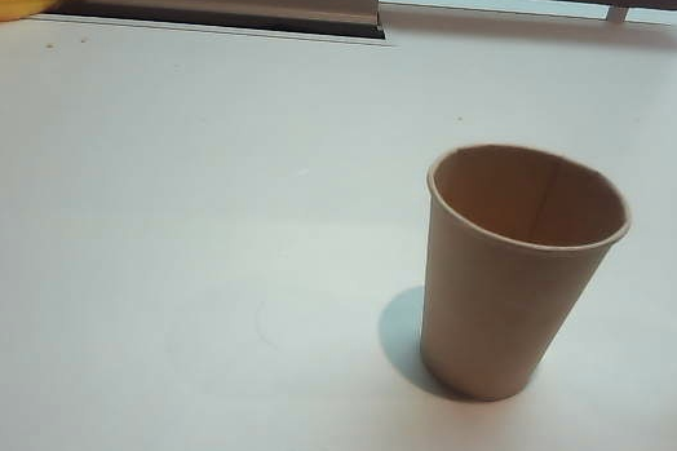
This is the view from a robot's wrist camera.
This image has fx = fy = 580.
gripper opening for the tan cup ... 6 centimetres
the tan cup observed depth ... 26 centimetres
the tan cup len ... 11 centimetres
